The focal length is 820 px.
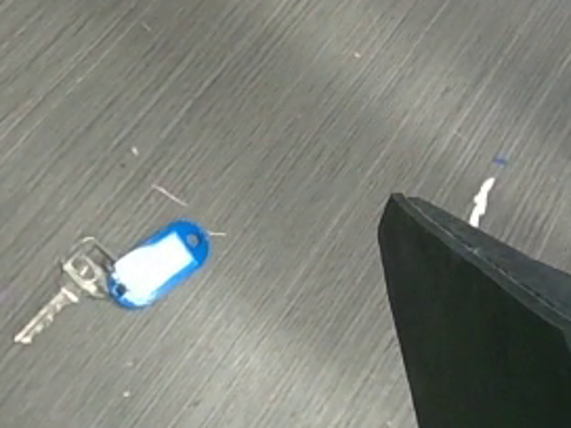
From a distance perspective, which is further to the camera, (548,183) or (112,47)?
(548,183)

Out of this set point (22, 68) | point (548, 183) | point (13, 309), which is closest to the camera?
point (13, 309)

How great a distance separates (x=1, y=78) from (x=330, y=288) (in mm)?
173

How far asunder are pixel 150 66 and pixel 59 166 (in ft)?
0.215

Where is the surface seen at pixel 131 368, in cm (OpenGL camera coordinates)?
(-6.3, -6.2, -33.7)

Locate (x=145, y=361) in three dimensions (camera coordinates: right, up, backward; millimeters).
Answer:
(-57, -60, -339)

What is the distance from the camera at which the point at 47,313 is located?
12.98 inches

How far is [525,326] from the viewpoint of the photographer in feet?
0.330

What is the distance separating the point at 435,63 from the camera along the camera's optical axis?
42.7 cm

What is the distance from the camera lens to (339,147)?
1.297 feet

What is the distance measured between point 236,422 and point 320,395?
0.125ft

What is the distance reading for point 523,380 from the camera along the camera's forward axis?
0.101 m

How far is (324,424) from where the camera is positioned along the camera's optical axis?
358mm

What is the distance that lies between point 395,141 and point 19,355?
20.0 centimetres

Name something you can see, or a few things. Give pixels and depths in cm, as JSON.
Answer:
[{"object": "blue tag", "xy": [156, 265], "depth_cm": 34.7}]

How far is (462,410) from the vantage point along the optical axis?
120 mm

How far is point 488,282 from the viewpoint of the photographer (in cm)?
11.0
